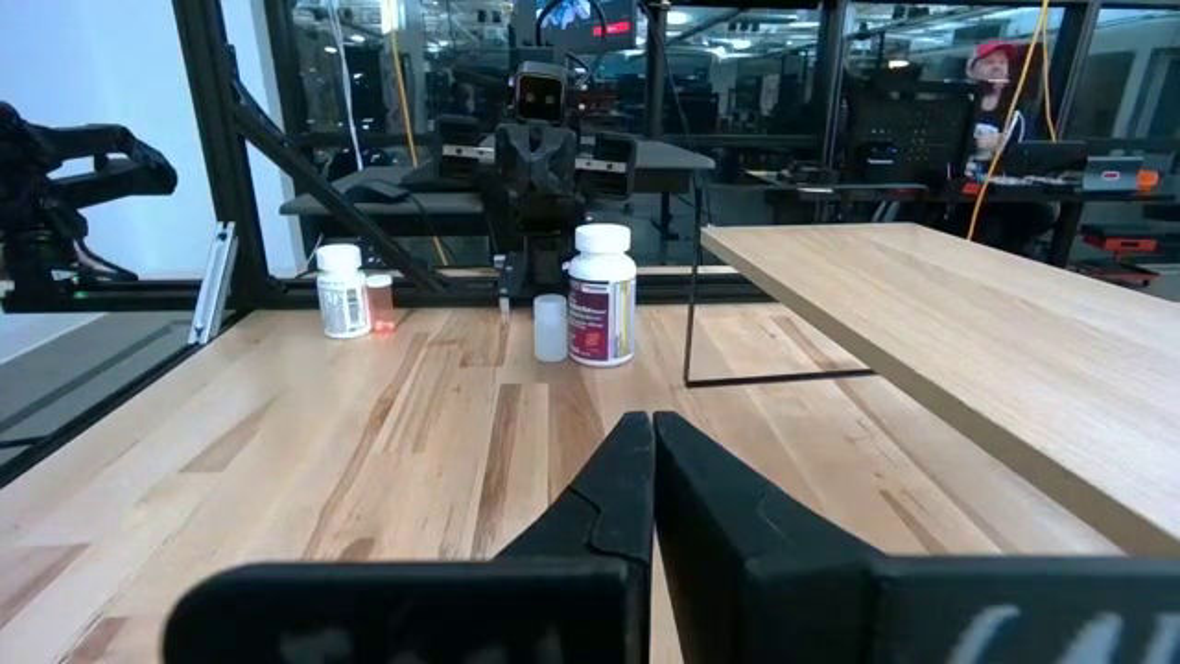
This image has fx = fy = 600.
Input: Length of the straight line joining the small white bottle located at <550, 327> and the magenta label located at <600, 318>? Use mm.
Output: They're about 54 mm apart.
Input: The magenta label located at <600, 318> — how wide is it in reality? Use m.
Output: It's about 0.061 m across.
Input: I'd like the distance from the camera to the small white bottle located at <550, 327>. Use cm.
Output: Maybe 59.0 cm.
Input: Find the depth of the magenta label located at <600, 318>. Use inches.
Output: 22.4 in or so.
